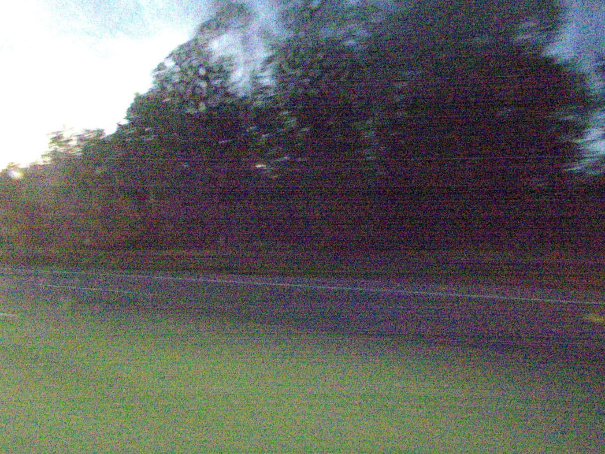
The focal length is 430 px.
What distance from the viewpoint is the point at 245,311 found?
9.07 metres

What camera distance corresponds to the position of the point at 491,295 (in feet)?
38.2

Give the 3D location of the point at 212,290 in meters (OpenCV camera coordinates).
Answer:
(-2.71, 1.83, 12.77)

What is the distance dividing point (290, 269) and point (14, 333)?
13186mm

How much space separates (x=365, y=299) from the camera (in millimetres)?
10856

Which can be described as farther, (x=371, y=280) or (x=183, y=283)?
(x=371, y=280)

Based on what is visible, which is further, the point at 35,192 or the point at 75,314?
the point at 35,192

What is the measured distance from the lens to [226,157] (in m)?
47.2

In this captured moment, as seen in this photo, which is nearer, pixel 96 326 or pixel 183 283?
pixel 96 326

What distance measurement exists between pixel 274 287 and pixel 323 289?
1676mm

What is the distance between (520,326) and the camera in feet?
24.8

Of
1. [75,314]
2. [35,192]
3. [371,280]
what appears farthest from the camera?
[35,192]

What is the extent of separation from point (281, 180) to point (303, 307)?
2827cm

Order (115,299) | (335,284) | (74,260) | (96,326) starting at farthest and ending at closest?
(74,260) → (335,284) → (115,299) → (96,326)

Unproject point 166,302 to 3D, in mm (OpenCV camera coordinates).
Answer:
(-3340, 1772, 10433)

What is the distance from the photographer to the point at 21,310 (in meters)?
9.06

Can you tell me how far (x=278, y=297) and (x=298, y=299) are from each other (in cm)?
61

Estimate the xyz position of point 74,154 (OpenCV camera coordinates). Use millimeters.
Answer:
(-29428, -8940, 54655)

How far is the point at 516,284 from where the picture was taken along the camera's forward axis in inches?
551

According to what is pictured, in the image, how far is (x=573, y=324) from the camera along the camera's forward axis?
7.83 meters

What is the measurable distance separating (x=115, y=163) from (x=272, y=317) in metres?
54.5

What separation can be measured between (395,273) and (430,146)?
18.7 metres

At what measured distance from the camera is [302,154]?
1557 inches
